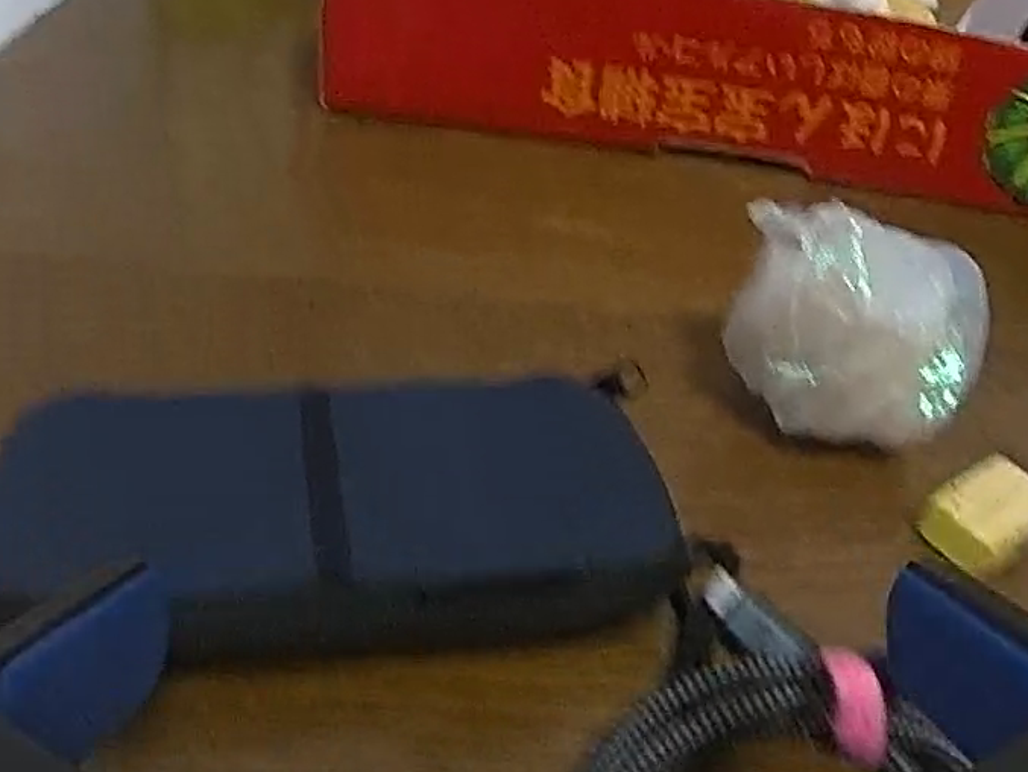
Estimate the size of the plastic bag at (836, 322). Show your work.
Actual size ≈ 6.3 cm
Opposite edges: (735, 301), (983, 354)
Size in the image = √((983 - 735)² + (354 - 301)²) = 254 px
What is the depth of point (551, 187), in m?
0.398
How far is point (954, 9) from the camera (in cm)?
59.8
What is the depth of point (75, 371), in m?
0.282
